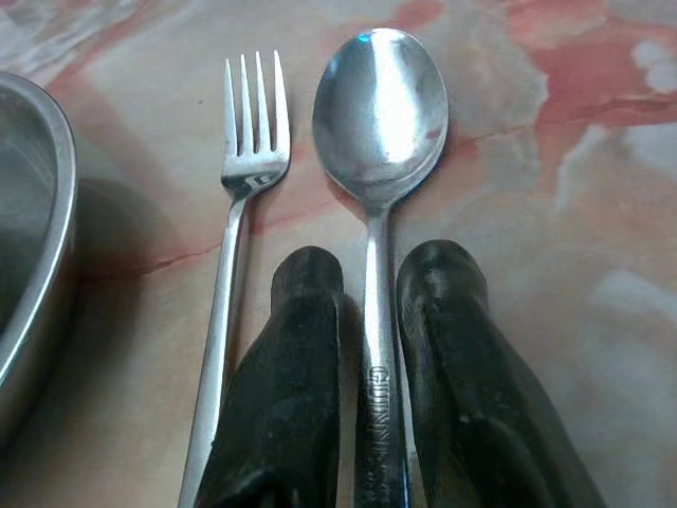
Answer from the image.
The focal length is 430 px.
Question: For this image, determine the depth of the steel spoon located at [381, 106]. Give it in millimetres. Roughly is fine.
Answer: 122

Question: For this image, determine the depth of the steel fork located at [257, 167]. Give it in millimetres. Roughly is fine.
Answer: 123

Question: For this image, determine the depth of the spot at [568, 184]. Give it in millimetres. Roughly is fine.
Answer: 103

Question: For this image, determine the depth of the spot at [533, 383]. Give it in millimetres. Roughly is fine.
Answer: 66

Question: For this image, determine the depth of the spot at [286, 124]. Give it in millimetres. Roughly is fine.
Answer: 128

Question: For this image, determine the depth of the spot at [237, 324]. Give it in millimetres. Roughly is fine.
Answer: 101

Question: Need depth of the spot at [51, 402] from the camera. Give it in millimetres. Roughly is fine.
Answer: 101

